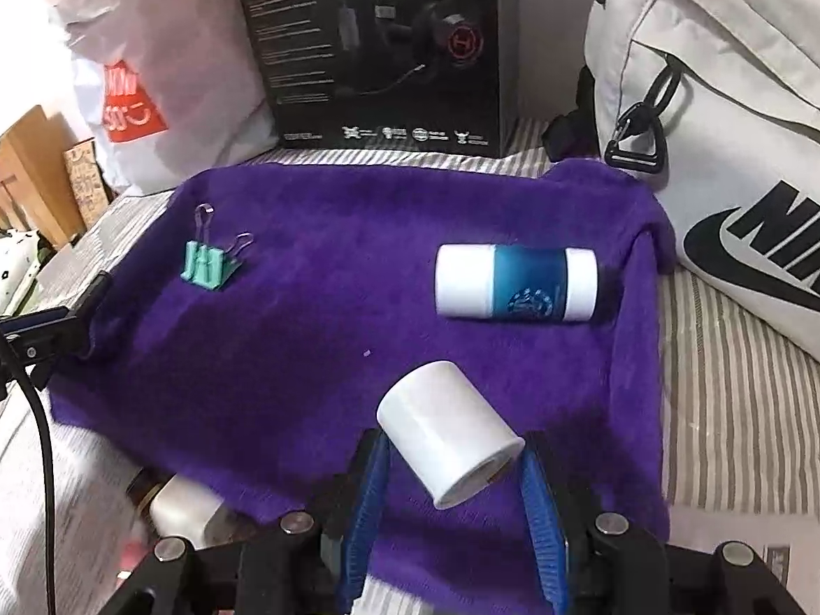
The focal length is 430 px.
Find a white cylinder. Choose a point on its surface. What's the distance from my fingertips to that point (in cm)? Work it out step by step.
Where the fingertips would meet: at (458, 451), depth ≈ 12.9 cm
White cylinder: at (447, 432), depth ≈ 10.4 cm
Forward = object depth - fingertip depth = 10.4 - 12.9 = -2.5 cm
Right of the fingertips ≈ -0.3 cm
Down from the fingertips ≈ -1.2 cm
Distance = sqrt(forward^2 + right^2 + down^2) = sqrt((-2.5)^2 + (-0.3)^2 + (-1.2)^2) = 2.8 cm
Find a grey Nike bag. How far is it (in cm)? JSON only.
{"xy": [808, 224], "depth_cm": 14.6}
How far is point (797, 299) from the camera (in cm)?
17.1
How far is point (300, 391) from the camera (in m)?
0.203
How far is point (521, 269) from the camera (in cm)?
19.5
